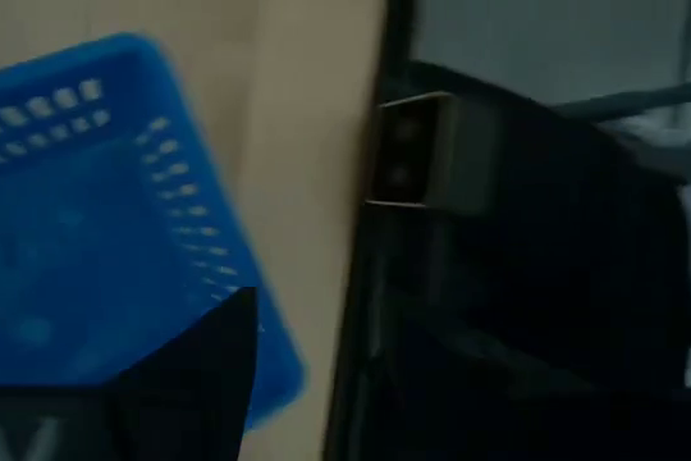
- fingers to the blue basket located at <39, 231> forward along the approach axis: 2.2 in
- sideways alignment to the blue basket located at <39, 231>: left: 4.2 in
